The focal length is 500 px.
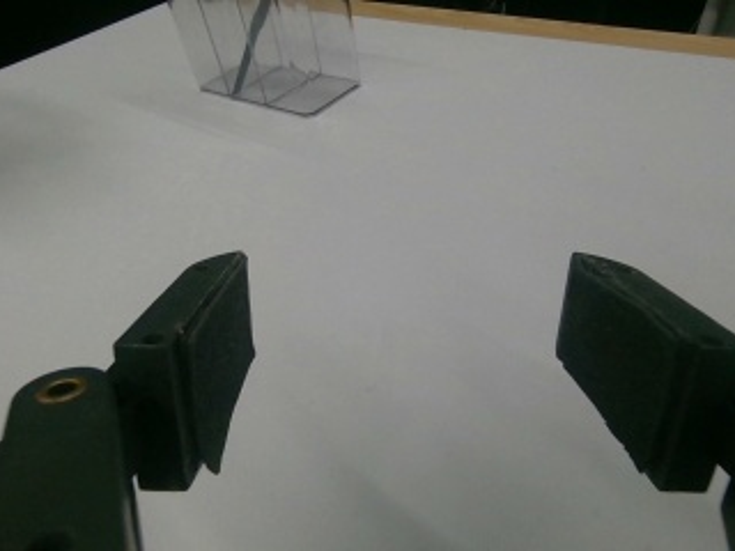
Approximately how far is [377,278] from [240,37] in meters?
0.210

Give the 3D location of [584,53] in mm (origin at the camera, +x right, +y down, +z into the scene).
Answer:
(154, -157, 352)

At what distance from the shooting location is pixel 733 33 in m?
1.308

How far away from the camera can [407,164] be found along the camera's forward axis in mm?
280

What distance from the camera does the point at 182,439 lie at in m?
0.072

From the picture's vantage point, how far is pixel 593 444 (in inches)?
6.00

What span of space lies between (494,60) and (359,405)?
0.964 ft

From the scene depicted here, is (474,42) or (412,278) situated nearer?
(412,278)

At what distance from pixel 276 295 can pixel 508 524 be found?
127 millimetres

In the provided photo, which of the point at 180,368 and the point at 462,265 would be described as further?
the point at 462,265

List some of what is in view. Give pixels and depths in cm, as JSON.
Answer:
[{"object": "holder", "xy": [267, 51], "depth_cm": 31.7}]

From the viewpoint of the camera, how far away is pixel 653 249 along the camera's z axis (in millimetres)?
208

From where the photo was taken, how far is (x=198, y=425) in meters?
0.075

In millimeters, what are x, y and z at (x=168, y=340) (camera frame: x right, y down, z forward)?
(-28, 9, 69)

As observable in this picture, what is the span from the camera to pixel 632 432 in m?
0.079

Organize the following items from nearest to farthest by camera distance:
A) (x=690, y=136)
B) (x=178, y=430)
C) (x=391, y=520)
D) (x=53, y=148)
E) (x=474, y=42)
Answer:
(x=178, y=430) → (x=391, y=520) → (x=690, y=136) → (x=53, y=148) → (x=474, y=42)

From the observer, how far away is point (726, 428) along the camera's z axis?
0.230 feet

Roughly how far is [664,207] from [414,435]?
15.8 centimetres
